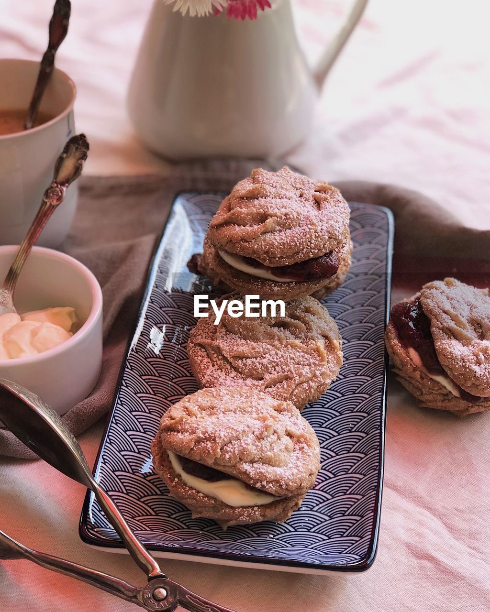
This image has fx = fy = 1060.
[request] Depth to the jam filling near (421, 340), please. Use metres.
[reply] Around 0.469 meters.
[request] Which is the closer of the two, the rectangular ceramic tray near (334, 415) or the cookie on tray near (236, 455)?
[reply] The cookie on tray.
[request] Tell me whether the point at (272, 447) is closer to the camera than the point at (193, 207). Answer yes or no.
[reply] Yes.
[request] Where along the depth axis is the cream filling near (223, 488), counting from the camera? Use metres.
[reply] Around 0.406 meters.
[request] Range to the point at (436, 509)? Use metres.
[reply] Around 0.440 meters.
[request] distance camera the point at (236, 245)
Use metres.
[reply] Around 0.455 meters.
